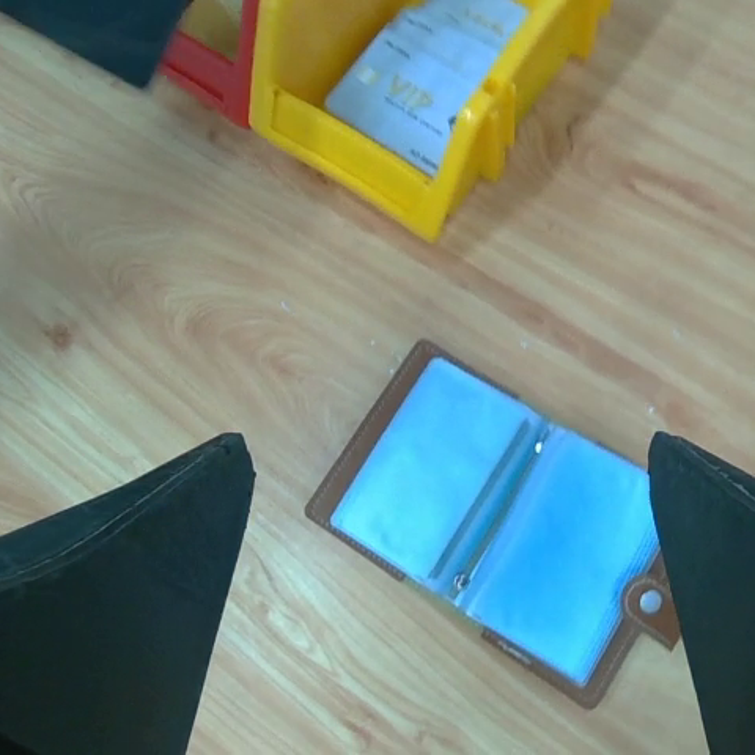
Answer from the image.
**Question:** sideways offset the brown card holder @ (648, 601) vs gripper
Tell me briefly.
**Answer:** Roughly 8.9 centimetres right for the brown card holder.

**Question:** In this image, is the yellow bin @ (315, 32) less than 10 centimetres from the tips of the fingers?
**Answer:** no

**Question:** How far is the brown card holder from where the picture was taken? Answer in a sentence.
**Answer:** It's 28.2 centimetres away.

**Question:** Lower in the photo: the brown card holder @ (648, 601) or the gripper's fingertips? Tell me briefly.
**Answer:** In the photo, the brown card holder @ (648, 601) appears lower than the gripper's fingertips.

